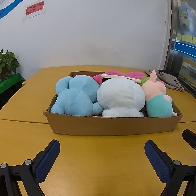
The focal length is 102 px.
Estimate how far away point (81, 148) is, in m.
0.265
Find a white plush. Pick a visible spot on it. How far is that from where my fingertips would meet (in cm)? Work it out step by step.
Where the fingertips would meet: at (101, 137), depth ≈ 13.1 cm
White plush: at (120, 97), depth ≈ 27.6 cm
Forward = object depth - fingertip depth = 27.6 - 13.1 = 14.5 cm
Right of the fingertips ≈ 5.0 cm
Down from the fingertips ≈ -7.1 cm
Total distance = √(forward² + right² + down²) = √(14.5² + 5.0² + (-7.1)²) = 16.9 cm
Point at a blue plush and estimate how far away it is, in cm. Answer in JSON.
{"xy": [75, 97], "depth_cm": 29.1}
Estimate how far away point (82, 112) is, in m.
0.292
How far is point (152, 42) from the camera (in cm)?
78.9
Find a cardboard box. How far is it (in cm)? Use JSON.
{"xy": [112, 125], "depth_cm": 27.1}
